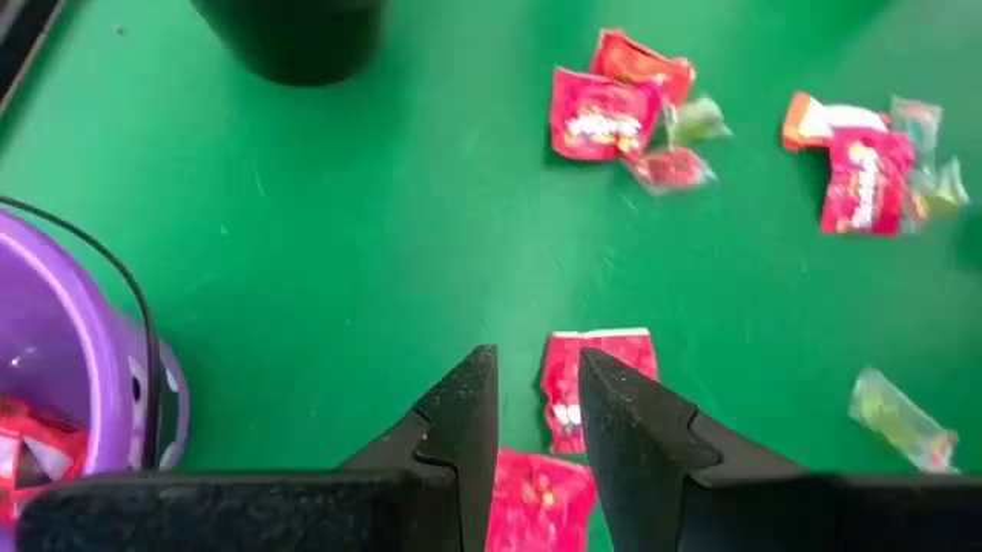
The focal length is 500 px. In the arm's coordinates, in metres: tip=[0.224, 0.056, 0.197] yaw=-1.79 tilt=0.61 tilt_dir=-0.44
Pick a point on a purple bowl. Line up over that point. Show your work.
Purple bowl: at (69, 385)
Going straight down, the gripper lands at: (464, 390)
Gap right in the picture ≈ -0.211 m
Gap up in the picture ≈ 0.002 m
Picture right, in the arm's axes = (cos(yaw), sin(yaw)) = (cos(-1.79), sin(-1.79)) = (-0.217, -0.976)
Picture up, in the arm's axes = (-sin(yaw), cos(yaw)) = (0.976, -0.217)
Move = gap right × picture right + gap up × picture up = -0.211 × (-0.217, -0.976) + 0.002 × (0.976, -0.217) = (0.048, 0.206) m
New position = tip + move = (0.224, 0.056) + (0.048, 0.206) = (0.272, 0.262) m
Distance to move = √(0.048² + 0.206²) = 0.212 m
Already lined up (within 0.02 m)? 0.212 ≥ 0.02, so no
